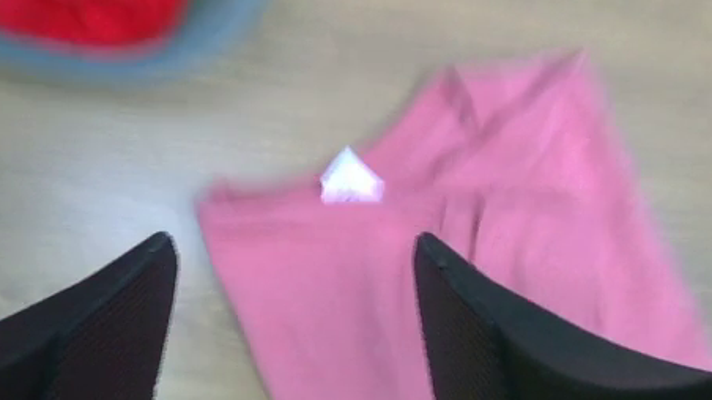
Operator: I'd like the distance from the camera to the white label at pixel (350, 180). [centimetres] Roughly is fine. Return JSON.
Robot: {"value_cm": 38}
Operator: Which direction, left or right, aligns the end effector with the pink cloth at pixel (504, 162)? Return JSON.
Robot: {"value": "right"}
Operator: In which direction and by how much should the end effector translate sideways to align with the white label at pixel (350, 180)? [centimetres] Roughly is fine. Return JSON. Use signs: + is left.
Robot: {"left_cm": -3}
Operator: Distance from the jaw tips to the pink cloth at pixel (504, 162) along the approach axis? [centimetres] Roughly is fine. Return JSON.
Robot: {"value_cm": 17}
